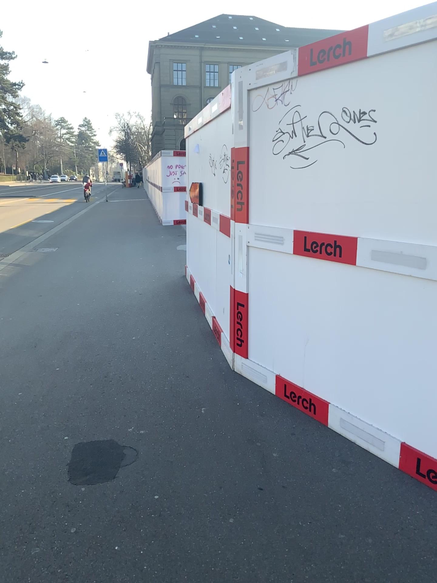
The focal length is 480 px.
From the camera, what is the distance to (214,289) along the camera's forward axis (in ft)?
14.5

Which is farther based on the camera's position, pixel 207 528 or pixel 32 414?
pixel 32 414

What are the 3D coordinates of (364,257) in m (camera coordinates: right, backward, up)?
(0.75, -2.47, 0.14)

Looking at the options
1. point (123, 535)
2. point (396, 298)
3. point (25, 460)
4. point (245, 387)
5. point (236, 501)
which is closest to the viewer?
point (123, 535)

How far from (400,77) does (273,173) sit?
1.01m

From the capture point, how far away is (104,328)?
4703mm

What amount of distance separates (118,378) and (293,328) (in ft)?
4.51

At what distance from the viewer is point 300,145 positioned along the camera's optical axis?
9.07 feet

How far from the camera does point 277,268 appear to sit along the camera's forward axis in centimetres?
311

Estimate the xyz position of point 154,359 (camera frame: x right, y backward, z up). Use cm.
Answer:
(-51, -389, -60)

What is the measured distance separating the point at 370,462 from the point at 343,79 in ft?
6.43

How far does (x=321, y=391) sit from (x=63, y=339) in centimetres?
254

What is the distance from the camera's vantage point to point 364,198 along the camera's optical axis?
2.42 m

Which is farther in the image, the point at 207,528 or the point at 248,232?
the point at 248,232

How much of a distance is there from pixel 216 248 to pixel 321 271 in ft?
5.56

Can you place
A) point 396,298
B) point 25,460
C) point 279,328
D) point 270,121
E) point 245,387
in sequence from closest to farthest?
1. point 396,298
2. point 25,460
3. point 270,121
4. point 279,328
5. point 245,387

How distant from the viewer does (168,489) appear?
2.29 metres

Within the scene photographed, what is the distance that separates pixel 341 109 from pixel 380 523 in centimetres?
196

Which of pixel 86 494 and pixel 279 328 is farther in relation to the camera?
pixel 279 328

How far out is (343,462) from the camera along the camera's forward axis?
249 centimetres

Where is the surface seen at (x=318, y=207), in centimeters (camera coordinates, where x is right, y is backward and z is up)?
(57, -270, 44)

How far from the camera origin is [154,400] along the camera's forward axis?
126 inches

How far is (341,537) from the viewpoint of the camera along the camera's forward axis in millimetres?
1962
